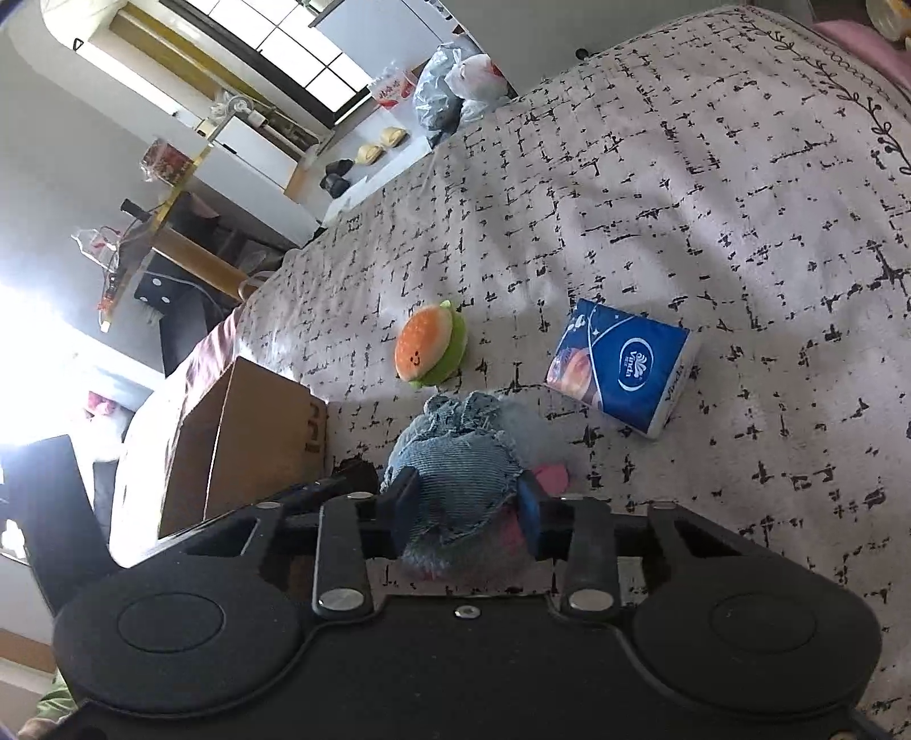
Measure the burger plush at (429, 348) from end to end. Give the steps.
Physical span ≈ 5.6 cm
Opposite edges: (412, 384), (451, 306)
Span in pixels = √((451 − 412)² + (384 − 306)²) = 87 px
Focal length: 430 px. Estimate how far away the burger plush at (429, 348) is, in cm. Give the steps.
Distance from the camera = focal length × physical span / span in pixels = 430 × 5.6 / 87 = 27.7 cm
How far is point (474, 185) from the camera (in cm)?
36.3
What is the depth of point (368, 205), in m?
0.485
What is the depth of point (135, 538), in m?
0.718
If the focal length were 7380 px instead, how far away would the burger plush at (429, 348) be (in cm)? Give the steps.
Distance from the camera = focal length × physical span / span in pixels = 7380 × 5.6 / 87 = 475.0 cm
